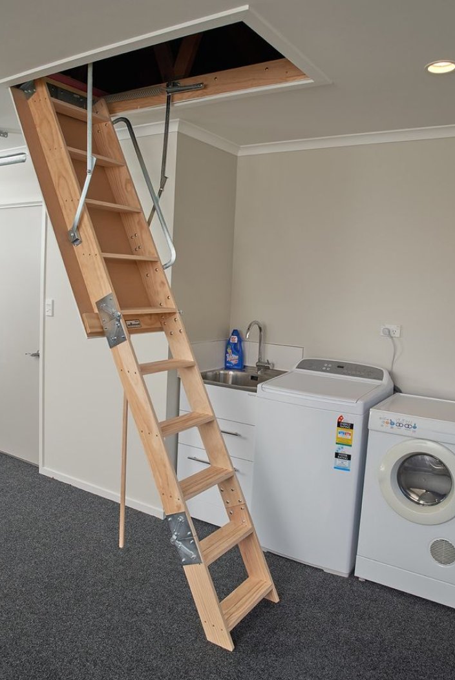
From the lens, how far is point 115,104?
302 cm

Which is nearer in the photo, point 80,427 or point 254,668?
point 254,668

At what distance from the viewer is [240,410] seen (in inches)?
128

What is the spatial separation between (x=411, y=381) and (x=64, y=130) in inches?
95.6

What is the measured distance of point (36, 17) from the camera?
1.94 meters

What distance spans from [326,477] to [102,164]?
2.03 meters

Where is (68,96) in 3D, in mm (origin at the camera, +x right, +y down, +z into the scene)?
(-830, -1269, 2778)

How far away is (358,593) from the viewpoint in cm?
279

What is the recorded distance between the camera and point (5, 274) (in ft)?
14.3

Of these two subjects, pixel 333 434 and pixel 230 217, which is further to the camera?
pixel 230 217

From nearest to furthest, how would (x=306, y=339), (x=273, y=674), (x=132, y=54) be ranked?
(x=273, y=674) < (x=132, y=54) < (x=306, y=339)

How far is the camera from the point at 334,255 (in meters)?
3.53

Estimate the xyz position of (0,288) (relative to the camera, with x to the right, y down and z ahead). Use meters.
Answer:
(-1.86, -0.42, 4.41)

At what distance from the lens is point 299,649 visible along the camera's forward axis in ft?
7.67

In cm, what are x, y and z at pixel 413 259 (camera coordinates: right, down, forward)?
(112, -49, 328)

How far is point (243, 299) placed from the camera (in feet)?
12.8

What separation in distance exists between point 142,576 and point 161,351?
1276 millimetres

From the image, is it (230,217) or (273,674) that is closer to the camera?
(273,674)

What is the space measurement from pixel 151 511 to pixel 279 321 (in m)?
1.51

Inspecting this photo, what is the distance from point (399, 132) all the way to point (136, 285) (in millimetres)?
1815

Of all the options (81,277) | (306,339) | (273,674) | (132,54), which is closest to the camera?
(273,674)

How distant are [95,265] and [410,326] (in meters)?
1.91

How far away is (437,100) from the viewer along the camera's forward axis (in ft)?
8.72
